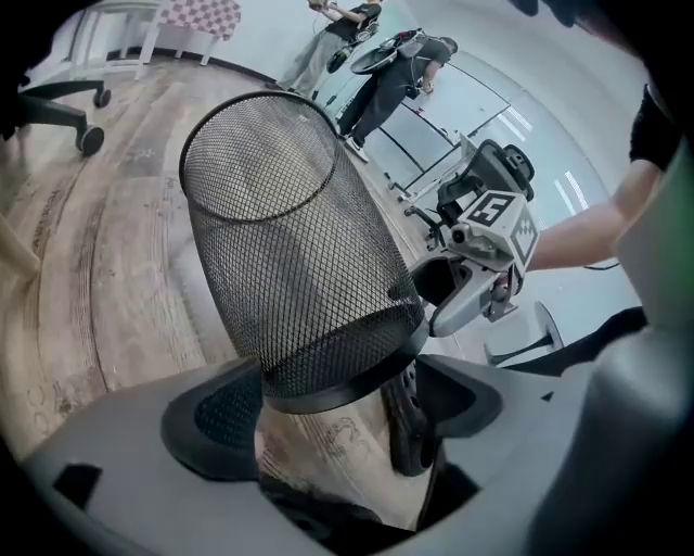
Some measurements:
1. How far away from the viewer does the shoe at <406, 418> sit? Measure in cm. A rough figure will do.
24 centimeters or so.
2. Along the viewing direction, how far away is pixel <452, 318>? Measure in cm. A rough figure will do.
Somewhere near 13 centimeters.
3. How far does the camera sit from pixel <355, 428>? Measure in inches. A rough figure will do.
The camera is 9 inches from pixel <355, 428>.
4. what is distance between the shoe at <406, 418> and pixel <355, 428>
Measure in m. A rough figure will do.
About 0.10 meters.
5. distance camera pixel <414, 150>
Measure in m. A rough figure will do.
About 1.49 meters.
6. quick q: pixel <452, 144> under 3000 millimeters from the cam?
Yes
